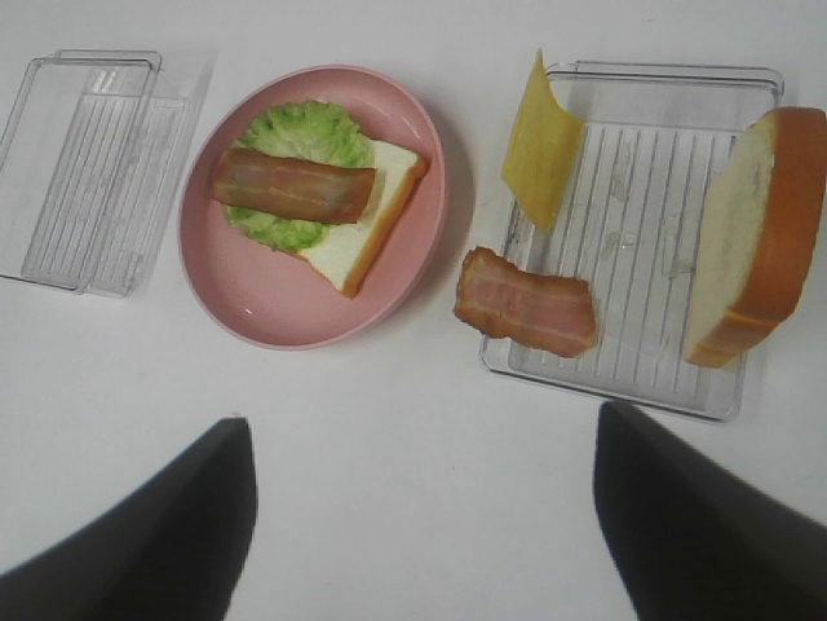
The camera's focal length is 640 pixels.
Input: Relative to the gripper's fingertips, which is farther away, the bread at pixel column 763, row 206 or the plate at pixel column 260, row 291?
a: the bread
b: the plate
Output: b
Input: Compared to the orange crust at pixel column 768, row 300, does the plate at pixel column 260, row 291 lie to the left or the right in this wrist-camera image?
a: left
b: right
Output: a
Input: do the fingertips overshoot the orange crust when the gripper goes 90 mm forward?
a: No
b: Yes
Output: a
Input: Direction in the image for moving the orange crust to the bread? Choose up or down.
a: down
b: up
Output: b
